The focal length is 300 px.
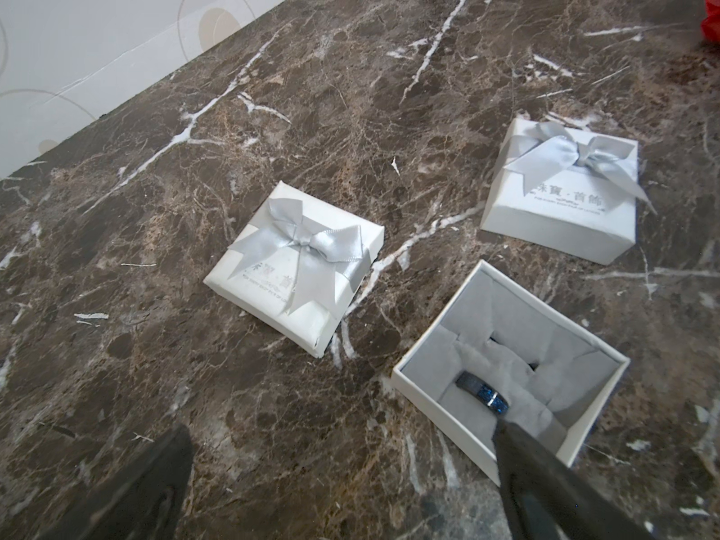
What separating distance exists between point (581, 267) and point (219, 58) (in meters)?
0.376

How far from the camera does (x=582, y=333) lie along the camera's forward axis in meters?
0.143

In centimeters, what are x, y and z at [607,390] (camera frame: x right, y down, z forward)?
(10.3, 4.7, 13.4)

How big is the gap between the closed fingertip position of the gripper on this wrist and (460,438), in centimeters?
7.5

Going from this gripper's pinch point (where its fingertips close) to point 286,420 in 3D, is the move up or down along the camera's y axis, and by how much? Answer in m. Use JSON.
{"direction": "down", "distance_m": 0.027}

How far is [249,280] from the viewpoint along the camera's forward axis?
0.517 feet

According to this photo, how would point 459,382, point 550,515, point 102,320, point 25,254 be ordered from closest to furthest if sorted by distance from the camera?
point 550,515 < point 459,382 < point 102,320 < point 25,254

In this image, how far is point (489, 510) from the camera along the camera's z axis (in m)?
0.145

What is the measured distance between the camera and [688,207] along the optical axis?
0.209 meters

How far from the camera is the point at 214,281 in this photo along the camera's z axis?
0.527 ft

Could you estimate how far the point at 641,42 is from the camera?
0.281m

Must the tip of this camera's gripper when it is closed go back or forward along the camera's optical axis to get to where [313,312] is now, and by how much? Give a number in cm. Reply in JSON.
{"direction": "forward", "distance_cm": 5.2}

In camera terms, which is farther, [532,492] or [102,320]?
[102,320]

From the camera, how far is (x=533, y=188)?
18.9 centimetres

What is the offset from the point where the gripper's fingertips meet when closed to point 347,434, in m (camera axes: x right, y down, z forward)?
(-0.001, 0.031, 0.064)

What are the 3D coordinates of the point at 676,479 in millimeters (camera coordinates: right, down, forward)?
(143, 89, 147)

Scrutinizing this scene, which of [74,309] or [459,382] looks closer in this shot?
[459,382]

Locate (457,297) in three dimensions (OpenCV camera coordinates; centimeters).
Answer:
(4.8, 1.3, 15.6)

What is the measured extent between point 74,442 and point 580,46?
472 mm

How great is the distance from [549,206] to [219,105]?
28.6 cm

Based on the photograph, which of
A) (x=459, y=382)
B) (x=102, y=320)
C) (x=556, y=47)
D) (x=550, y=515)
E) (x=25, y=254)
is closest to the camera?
(x=550, y=515)

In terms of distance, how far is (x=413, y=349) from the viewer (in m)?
0.145

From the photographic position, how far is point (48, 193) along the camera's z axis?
244 millimetres

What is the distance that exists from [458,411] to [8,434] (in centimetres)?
25.3

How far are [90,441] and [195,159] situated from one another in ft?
0.658

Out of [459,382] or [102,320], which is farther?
[102,320]

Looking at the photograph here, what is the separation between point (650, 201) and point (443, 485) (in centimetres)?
21.5
